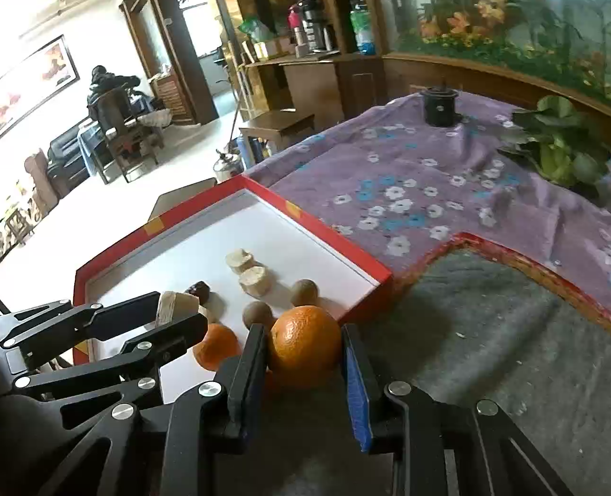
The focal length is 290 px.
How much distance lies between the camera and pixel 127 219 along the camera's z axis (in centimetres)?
203.1

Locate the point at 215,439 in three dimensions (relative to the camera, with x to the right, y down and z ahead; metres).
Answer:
(-0.022, 0.047, 0.059)

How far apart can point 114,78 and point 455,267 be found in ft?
10.696

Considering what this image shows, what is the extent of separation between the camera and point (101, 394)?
73 millimetres

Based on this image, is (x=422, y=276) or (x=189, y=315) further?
(x=422, y=276)

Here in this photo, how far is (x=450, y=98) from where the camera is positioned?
412mm

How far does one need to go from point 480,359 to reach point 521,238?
15.1cm

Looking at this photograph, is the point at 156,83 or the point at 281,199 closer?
the point at 281,199

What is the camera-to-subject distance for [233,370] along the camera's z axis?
0.087m

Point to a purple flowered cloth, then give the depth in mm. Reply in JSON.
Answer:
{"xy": [438, 169], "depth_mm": 351}

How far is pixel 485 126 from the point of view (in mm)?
427

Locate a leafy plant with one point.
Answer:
[567, 150]

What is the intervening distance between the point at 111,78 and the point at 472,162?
10.462 feet

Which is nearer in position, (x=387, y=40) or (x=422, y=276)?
(x=422, y=276)

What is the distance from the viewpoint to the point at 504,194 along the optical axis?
0.954 ft

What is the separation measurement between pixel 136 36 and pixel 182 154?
8.825 ft

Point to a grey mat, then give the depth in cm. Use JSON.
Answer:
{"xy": [509, 349], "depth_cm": 16.6}

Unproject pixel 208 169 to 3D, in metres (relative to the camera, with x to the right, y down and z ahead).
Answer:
(-0.809, -0.666, 2.307)

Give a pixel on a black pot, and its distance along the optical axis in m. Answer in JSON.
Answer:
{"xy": [438, 105], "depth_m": 0.425}

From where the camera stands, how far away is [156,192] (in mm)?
2240

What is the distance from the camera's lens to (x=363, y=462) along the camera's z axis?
5.52 inches
